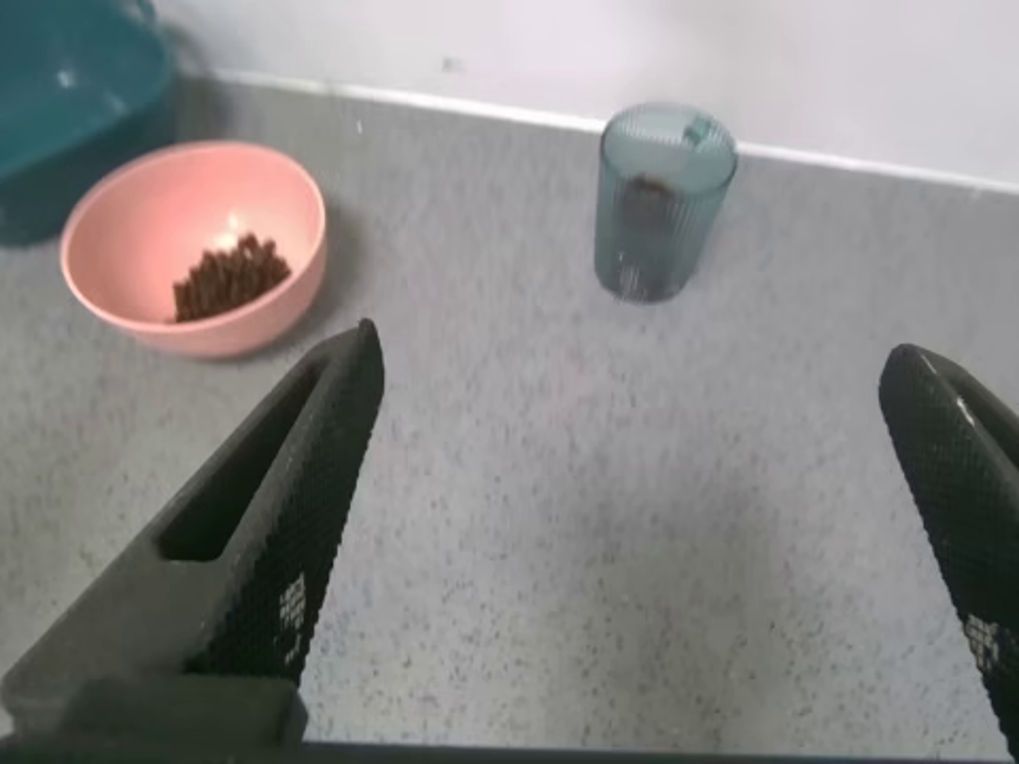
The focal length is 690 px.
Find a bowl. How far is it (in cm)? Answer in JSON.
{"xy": [128, 209], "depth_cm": 43.1}
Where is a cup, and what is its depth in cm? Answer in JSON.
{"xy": [663, 200], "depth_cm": 39.8}
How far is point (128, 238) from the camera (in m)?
0.434
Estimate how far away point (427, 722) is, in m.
0.345
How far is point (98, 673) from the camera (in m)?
0.063
